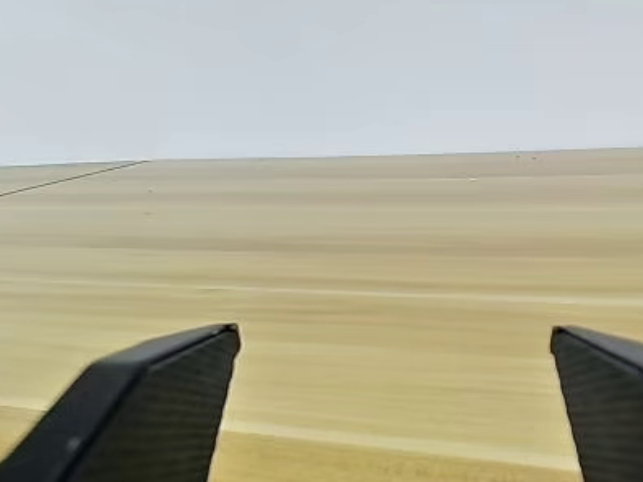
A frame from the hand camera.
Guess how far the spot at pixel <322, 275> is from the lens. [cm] About 31.1 centimeters from the camera.
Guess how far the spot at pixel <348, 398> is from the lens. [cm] About 19.6 centimeters from the camera.
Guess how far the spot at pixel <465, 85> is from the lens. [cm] About 53.0 centimeters from the camera.
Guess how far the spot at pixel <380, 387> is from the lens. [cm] About 20.0 centimeters from the camera.
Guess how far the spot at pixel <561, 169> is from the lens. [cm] About 47.9 centimeters from the camera.
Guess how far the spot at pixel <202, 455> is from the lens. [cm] About 8.6 centimeters from the camera.
